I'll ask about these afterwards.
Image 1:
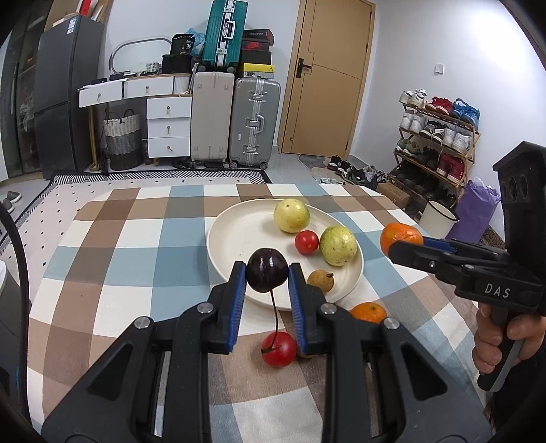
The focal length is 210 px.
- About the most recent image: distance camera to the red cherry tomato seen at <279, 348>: 158 mm.
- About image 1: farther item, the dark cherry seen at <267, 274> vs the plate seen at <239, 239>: The plate.
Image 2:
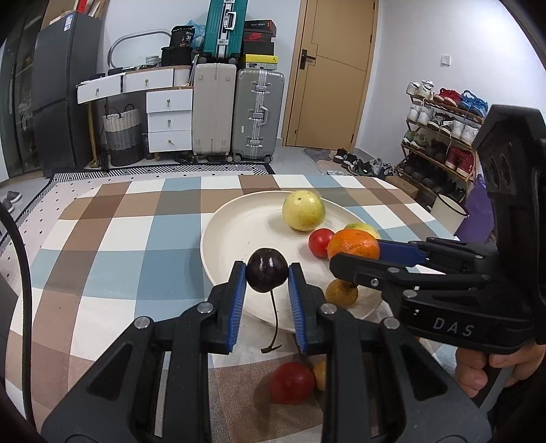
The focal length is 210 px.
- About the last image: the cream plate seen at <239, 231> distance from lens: 268 mm.
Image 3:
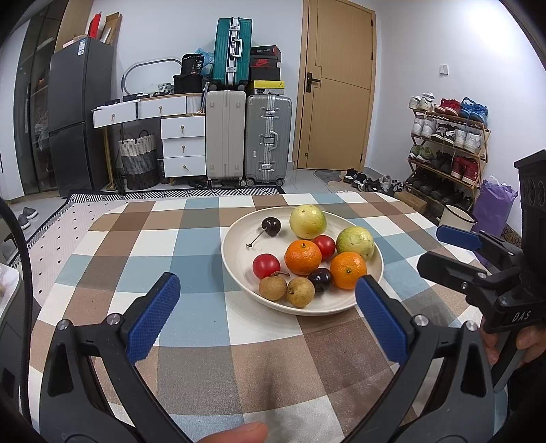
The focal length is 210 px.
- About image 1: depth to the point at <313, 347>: 64 mm.
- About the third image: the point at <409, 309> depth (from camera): 206 mm.
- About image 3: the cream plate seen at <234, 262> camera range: 265 mm.
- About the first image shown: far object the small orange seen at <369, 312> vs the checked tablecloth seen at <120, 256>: The checked tablecloth.
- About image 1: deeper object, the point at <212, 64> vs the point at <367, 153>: The point at <367, 153>.
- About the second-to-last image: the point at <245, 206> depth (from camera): 291 mm.
